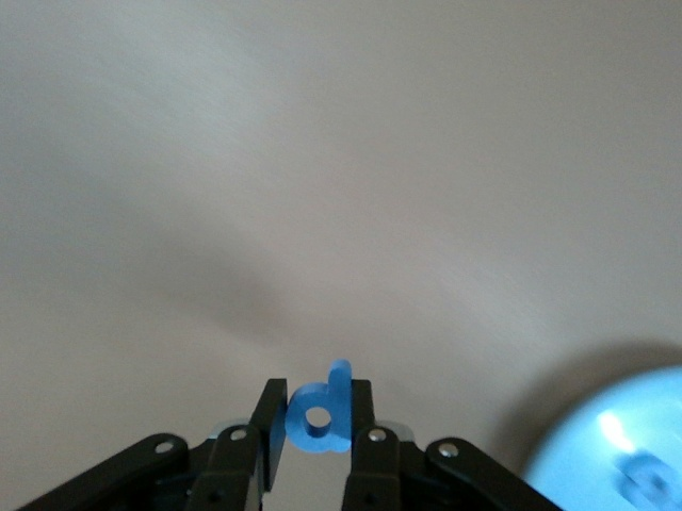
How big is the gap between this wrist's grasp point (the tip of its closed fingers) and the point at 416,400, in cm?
10.1

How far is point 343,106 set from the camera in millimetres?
228

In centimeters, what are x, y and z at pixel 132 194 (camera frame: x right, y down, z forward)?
(-11.6, -3.6, 22.5)

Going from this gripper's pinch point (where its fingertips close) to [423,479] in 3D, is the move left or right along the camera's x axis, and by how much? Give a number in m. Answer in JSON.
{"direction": "right", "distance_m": 0.031}

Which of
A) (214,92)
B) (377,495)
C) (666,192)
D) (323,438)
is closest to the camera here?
(377,495)

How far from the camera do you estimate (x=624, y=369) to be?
0.834 feet

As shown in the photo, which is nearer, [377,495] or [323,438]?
[377,495]

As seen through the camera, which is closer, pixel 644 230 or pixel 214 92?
pixel 214 92

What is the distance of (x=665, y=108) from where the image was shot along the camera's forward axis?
0.239 meters

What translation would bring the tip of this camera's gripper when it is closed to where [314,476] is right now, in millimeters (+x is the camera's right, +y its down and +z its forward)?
(-7, 69, 84)

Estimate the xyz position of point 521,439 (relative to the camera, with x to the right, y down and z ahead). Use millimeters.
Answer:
(110, 111, 254)

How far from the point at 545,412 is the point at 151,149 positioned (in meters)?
0.278

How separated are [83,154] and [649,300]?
33.9cm

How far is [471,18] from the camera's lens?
0.745 ft

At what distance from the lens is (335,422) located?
143mm

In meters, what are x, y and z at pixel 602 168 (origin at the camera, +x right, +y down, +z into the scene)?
(0.152, -0.054, 0.241)

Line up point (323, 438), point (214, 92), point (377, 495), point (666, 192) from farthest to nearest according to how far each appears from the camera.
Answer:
point (666, 192) > point (214, 92) > point (323, 438) > point (377, 495)

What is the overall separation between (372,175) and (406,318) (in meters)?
0.085

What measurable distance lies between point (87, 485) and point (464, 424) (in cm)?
20.9

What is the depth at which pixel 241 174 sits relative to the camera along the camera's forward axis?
22.8cm

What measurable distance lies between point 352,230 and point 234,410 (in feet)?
0.411

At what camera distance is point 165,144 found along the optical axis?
0.223 metres

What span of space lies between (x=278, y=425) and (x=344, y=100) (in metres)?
0.170

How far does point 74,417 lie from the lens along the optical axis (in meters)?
0.235

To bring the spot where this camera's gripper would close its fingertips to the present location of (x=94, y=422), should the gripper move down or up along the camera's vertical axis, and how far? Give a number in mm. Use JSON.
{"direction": "down", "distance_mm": 31}

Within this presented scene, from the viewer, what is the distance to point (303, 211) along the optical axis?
0.761 ft
